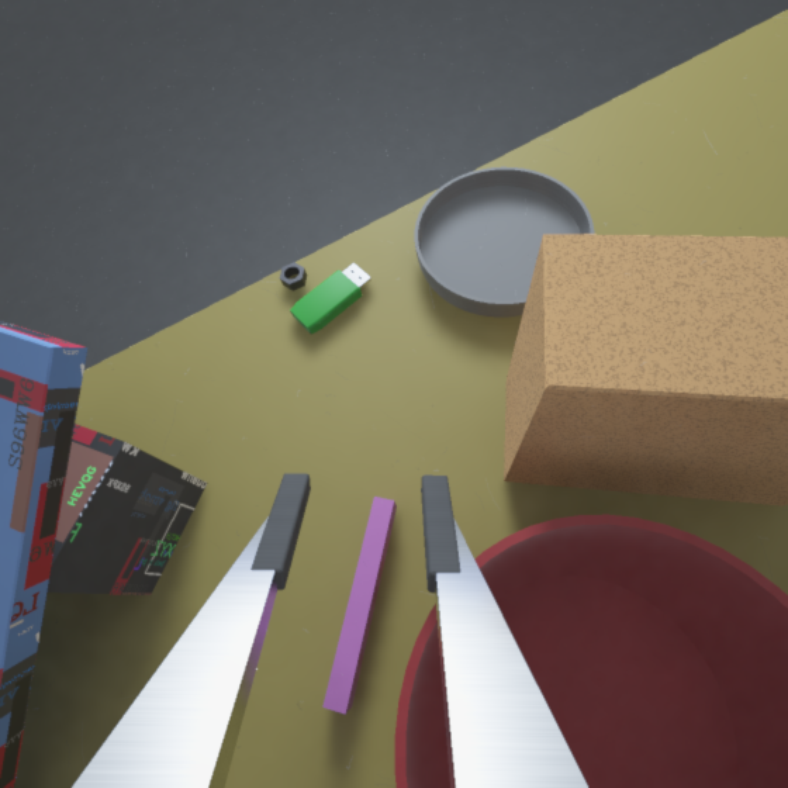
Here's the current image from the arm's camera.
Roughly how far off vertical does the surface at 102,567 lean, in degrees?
0

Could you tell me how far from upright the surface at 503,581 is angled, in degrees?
27

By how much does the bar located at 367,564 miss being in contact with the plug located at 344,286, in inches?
3.7

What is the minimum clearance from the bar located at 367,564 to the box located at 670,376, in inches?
1.9

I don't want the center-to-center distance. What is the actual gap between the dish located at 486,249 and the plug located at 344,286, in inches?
1.1

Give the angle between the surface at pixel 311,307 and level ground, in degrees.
1

